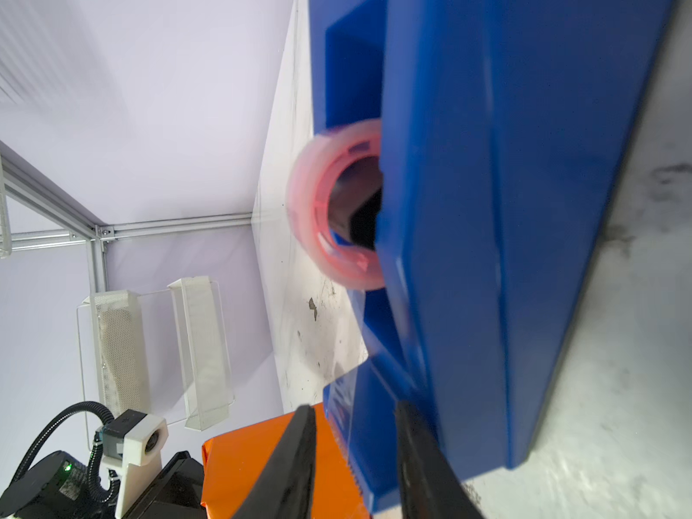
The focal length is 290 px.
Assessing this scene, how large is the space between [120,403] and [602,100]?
0.824 m

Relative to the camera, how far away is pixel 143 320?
76.4 cm

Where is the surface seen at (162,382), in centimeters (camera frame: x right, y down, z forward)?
(-46.5, 29.1, 76.0)

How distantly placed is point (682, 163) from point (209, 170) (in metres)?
0.663

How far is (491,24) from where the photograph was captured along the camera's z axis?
4.5cm

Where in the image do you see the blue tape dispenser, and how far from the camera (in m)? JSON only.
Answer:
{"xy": [504, 225], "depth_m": 0.062}

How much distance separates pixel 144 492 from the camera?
0.315 meters

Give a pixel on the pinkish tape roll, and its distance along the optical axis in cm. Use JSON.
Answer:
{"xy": [304, 202], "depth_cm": 7.1}

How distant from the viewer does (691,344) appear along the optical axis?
6.8 cm

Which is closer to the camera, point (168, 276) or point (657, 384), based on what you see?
point (657, 384)

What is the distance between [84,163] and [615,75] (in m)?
0.680

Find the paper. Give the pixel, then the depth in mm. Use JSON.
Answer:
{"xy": [248, 463], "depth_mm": 268}

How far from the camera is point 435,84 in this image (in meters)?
0.047

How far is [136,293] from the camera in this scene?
788mm

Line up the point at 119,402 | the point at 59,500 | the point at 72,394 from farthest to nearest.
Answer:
1. the point at 72,394
2. the point at 119,402
3. the point at 59,500

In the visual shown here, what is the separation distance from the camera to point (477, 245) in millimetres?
63

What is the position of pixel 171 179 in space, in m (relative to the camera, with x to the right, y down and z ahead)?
(-0.360, -0.155, 0.604)

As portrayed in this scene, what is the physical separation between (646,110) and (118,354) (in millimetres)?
830

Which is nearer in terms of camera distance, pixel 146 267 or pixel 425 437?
pixel 425 437

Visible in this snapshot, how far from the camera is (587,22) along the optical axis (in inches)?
2.03
